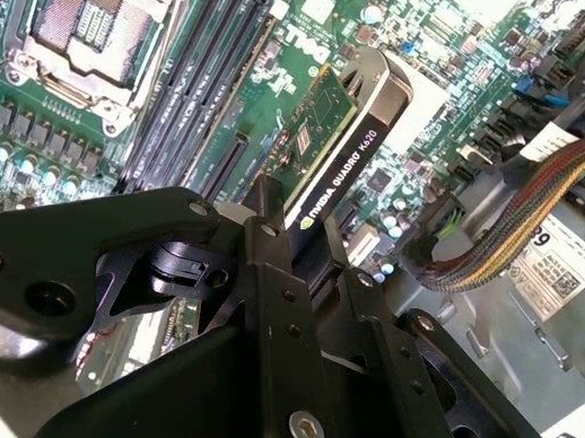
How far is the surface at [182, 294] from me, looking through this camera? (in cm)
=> Approx. 10.7 cm
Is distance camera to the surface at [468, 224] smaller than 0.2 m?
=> No
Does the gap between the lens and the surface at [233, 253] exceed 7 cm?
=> Yes
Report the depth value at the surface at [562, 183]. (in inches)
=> Approx. 8.1 in
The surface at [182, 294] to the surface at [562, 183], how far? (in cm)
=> Approx. 18.1 cm
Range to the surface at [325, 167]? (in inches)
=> Approx. 5.1 in
